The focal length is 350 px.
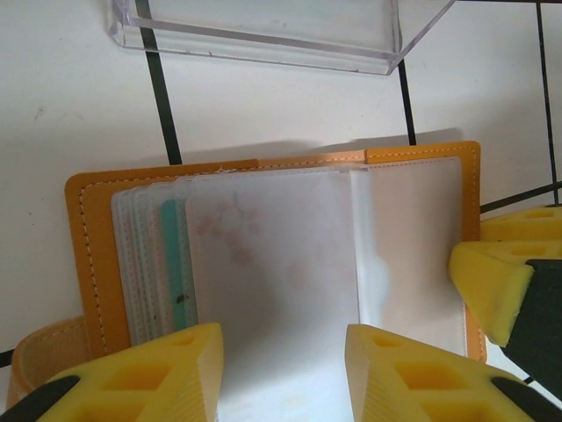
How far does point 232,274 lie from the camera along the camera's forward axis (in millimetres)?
97

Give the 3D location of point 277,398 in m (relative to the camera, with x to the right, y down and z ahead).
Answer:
(0.000, 0.058, 0.108)

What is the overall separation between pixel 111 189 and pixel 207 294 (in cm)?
4.0

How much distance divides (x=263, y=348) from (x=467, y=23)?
0.17 metres

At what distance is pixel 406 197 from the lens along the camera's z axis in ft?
0.43

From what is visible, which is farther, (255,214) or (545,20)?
(545,20)

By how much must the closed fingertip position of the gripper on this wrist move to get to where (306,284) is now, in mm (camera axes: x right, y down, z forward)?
(7, -12, 13)

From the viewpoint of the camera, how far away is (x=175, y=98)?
0.361ft

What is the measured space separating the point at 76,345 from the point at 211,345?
4.5 centimetres

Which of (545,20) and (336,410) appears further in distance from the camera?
(545,20)

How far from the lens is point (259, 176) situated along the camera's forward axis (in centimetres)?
9.8

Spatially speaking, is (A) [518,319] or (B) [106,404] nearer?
(B) [106,404]

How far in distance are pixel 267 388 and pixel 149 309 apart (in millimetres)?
43

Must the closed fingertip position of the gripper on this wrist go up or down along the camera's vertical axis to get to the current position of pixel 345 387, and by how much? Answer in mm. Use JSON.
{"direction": "down", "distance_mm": 24}

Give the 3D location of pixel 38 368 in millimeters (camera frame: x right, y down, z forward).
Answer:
(-62, 40, 88)

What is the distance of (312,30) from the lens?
127mm

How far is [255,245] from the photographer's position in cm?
9.9

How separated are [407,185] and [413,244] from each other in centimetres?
2.4

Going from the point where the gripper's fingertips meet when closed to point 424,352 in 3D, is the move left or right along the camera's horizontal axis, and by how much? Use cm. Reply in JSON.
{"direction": "right", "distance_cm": 2.9}

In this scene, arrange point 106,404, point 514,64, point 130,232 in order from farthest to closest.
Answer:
point 514,64
point 130,232
point 106,404

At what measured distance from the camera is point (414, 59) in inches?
5.86

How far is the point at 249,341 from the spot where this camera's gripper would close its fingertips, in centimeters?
1.3

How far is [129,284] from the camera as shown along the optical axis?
0.319 feet

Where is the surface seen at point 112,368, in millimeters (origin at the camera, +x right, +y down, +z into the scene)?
(-33, 30, 67)

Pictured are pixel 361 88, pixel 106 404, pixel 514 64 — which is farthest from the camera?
pixel 514 64

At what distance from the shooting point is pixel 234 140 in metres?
0.12

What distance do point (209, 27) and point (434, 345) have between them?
0.505 feet
